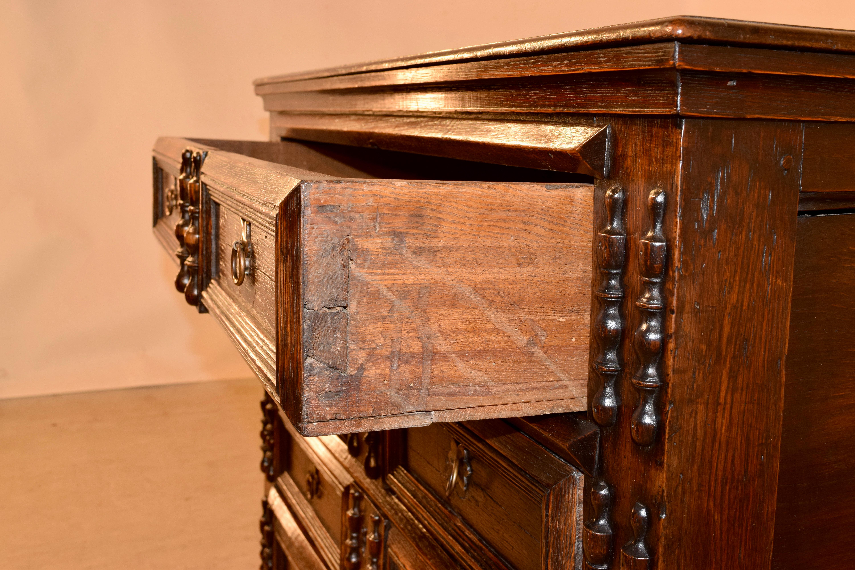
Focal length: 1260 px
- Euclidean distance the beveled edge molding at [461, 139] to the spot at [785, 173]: 0.32m
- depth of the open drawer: 0.97m
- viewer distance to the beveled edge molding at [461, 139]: 1.21m
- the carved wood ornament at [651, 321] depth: 1.01m
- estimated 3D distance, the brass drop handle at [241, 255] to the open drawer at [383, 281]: 0.23m
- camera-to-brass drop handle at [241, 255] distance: 1.15m
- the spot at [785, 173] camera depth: 1.02m
